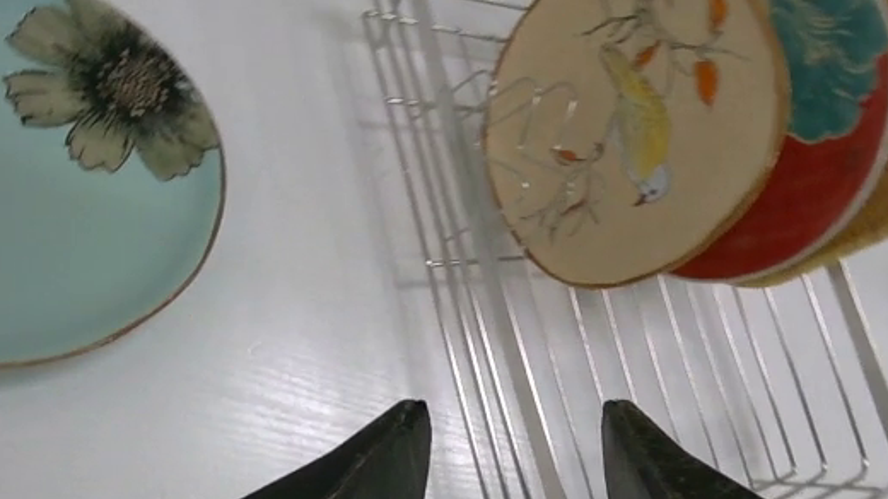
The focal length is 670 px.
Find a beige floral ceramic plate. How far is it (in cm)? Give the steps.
Pixel: (639, 113)
Edges: (500, 207), (765, 14)
Span in pixels = √((765 − 500)² + (207 − 14)²) = 328 px
True span ≈ 18.9 cm
Distance from the camera = focal length × true span / span in pixels = 670 × 18.9 / 328 = 38.6 cm
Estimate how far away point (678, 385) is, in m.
0.51
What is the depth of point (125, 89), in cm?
32.7
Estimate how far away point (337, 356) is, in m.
0.36
